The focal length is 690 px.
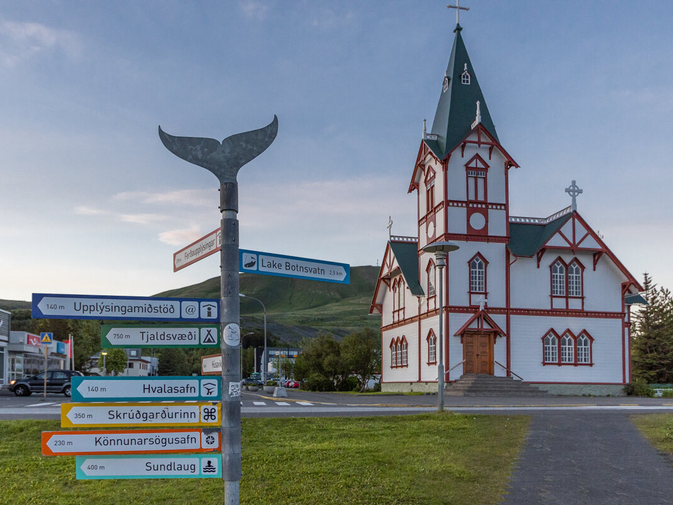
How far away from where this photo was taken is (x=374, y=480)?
33.3 ft

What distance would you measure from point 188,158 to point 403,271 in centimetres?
3772

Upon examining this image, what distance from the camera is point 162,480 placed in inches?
422

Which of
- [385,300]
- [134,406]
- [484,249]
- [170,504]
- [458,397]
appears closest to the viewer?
[134,406]

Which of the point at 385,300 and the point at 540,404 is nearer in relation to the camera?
the point at 540,404

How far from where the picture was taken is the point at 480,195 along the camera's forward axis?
3999cm

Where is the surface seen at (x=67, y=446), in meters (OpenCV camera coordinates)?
(-2.52, 1.82, 6.48)

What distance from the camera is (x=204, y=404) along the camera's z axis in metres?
6.65

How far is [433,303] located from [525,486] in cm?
2970

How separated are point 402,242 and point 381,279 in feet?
14.8

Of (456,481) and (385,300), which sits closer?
(456,481)

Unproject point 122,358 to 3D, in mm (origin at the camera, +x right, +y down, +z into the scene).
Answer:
(-9818, 4882, 31727)

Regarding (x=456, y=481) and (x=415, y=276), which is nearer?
(x=456, y=481)

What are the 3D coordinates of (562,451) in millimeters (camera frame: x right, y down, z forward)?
(4139, 3626, 12558)

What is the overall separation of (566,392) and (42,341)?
28.5 meters

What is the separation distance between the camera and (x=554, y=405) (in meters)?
26.0

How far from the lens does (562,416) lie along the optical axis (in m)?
17.4

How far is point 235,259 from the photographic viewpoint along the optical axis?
652cm

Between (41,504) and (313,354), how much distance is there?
5032 centimetres

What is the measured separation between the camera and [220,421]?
6.65 m

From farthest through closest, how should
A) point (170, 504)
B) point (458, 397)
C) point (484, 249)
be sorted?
1. point (484, 249)
2. point (458, 397)
3. point (170, 504)

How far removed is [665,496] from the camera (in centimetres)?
967

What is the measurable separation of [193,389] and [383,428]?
29.4 feet
